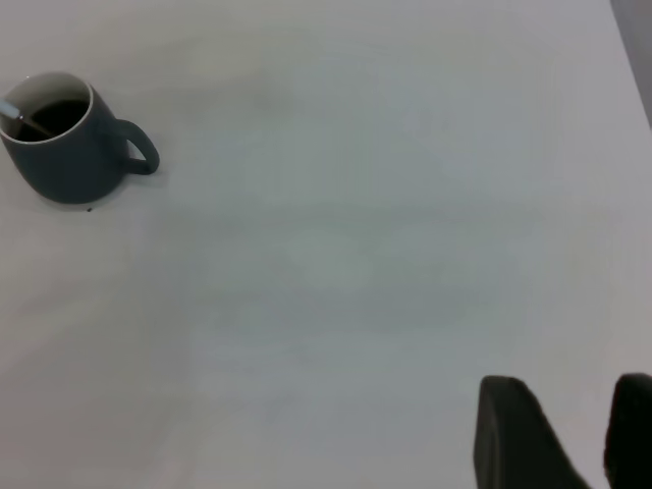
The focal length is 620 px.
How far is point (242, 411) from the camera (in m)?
0.467
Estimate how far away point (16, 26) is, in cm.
68.1
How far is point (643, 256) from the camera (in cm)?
52.8
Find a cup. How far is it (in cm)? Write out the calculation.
Pixel: (66, 158)
Edge pixels: (19, 172), (110, 112)
Size in pixels = sqrt((110 - 19)^2 + (172 - 112)^2) = 109 px
Actual size ≈ 9.4 cm
Distance = focal length * actual size / size in pixels = 620 * 9.4 / 109 = 53.5 cm
